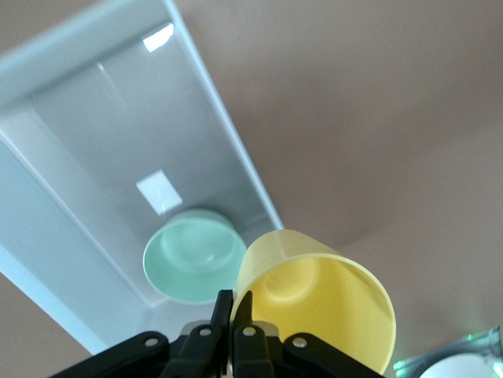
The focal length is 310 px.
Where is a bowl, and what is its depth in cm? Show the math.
Location: (195, 255)
Opposite edges: (158, 291), (233, 227)
Size in pixels = sqrt((233 - 158)^2 + (291 - 227)^2) = 99 px
Physical size: about 12.2 cm
Depth = focal length * physical size / size in pixels = 310 * 12.2 / 99 = 38.2 cm
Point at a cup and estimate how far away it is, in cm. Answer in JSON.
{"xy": [318, 308], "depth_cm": 19.3}
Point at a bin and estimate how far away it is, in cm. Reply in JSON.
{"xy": [71, 157], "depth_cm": 32.9}
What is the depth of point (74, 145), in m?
0.324
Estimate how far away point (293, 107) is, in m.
0.330
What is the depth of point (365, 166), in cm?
36.9
